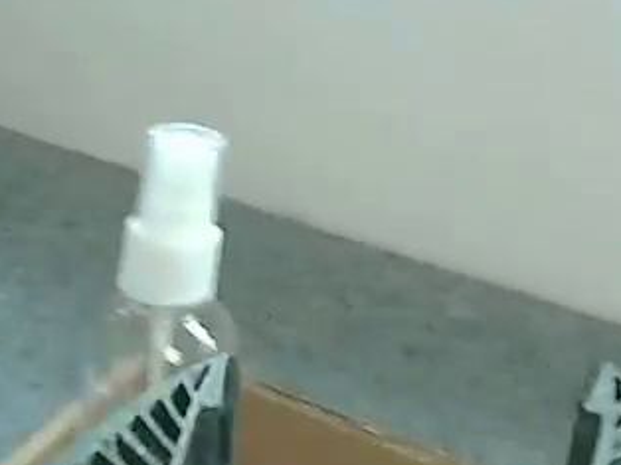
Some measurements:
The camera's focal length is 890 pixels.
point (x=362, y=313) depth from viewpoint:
39.5 centimetres
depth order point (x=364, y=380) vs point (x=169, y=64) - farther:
point (x=169, y=64)
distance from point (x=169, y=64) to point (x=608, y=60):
21.2 centimetres
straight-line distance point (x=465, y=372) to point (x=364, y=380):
4.4 centimetres
